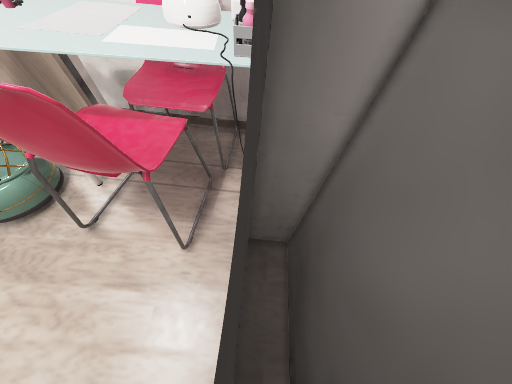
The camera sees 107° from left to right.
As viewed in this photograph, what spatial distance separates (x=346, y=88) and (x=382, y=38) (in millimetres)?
78

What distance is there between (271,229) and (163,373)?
2.184ft

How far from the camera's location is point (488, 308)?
158mm

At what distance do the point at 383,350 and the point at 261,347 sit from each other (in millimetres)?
642

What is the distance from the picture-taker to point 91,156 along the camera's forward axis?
49.8 centimetres

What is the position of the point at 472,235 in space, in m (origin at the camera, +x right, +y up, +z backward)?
(0.200, -0.040, -0.174)

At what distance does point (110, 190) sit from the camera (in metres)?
1.10

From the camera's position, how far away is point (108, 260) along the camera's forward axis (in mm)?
889

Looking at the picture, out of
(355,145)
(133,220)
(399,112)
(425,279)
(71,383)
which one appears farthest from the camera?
(133,220)

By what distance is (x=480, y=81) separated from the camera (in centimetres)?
18.1

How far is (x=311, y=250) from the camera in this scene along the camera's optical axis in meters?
0.61

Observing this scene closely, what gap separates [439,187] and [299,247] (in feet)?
1.95

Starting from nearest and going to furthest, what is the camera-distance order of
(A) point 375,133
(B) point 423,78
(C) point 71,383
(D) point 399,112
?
(B) point 423,78, (D) point 399,112, (A) point 375,133, (C) point 71,383

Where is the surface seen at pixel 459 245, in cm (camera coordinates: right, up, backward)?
(19.9, -5.2, -18.4)

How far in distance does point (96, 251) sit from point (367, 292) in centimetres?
113.1

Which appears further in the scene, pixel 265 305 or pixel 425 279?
pixel 265 305

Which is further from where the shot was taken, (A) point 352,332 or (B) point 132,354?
(B) point 132,354

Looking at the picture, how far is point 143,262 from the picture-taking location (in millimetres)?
894

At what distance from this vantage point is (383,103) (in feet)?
1.06

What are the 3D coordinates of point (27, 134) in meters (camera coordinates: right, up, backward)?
(-0.531, 0.134, -0.437)

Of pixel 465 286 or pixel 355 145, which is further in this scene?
pixel 355 145

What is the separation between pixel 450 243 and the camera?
19.3 centimetres

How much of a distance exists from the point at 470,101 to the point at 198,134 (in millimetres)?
1443
